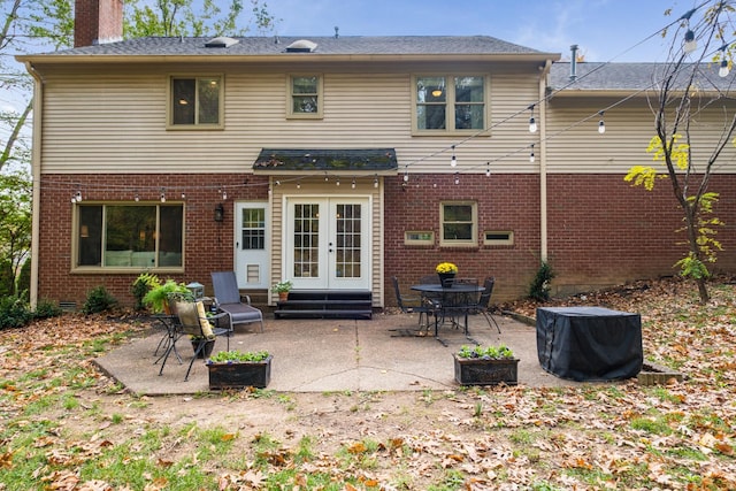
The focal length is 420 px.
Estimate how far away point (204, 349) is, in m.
5.727
